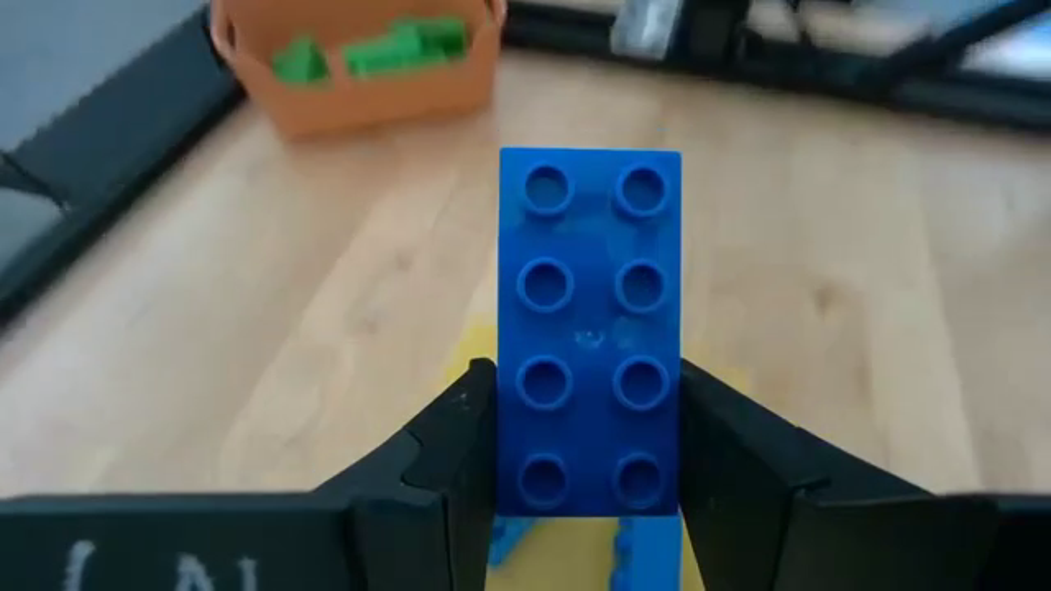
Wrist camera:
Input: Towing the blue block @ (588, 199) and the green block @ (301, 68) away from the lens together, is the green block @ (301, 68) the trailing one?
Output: no
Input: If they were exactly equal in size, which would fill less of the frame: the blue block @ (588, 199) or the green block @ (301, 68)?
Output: the green block
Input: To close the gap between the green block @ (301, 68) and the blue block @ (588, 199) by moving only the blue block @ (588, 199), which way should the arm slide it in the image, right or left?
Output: left
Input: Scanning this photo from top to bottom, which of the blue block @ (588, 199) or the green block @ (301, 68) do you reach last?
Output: the blue block
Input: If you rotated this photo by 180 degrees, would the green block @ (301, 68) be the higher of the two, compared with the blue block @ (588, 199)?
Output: no
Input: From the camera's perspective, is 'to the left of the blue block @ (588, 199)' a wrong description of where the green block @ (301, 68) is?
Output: no
